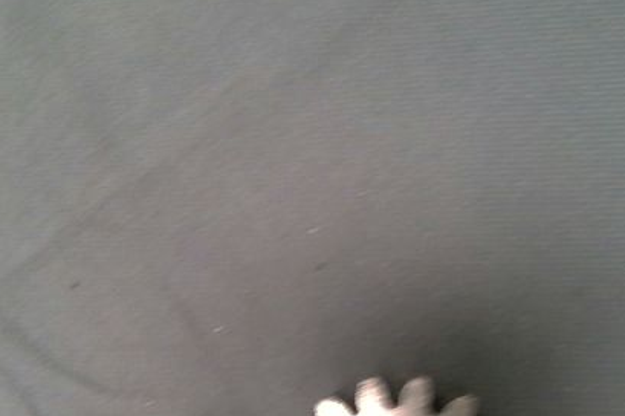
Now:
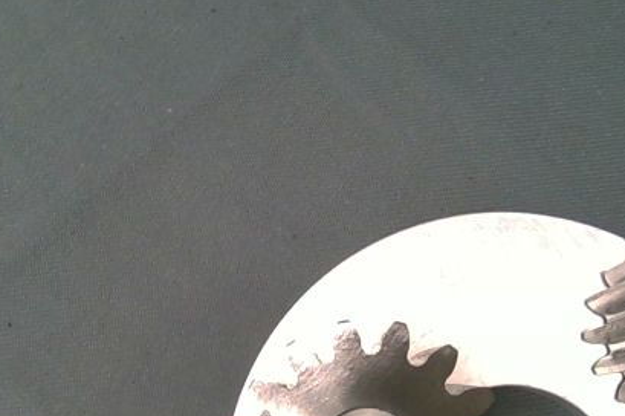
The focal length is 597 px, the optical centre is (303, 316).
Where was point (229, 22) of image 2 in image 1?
out of view
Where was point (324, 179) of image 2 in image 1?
out of view
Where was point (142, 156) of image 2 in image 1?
out of view
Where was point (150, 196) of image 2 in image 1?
out of view
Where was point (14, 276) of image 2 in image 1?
out of view
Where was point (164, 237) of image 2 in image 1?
out of view
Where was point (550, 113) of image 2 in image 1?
out of view
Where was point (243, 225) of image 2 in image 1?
out of view
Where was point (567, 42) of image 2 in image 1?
out of view
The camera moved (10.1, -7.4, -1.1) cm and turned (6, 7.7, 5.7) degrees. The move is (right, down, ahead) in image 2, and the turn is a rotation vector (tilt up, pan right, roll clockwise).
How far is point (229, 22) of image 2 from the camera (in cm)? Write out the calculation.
Match in image 1: out of view, so can't triangulate
Estimated depth ≈ 16.5 cm
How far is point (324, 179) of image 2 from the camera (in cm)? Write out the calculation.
Match in image 1: out of view, so can't triangulate
Estimated depth ≈ 15.6 cm
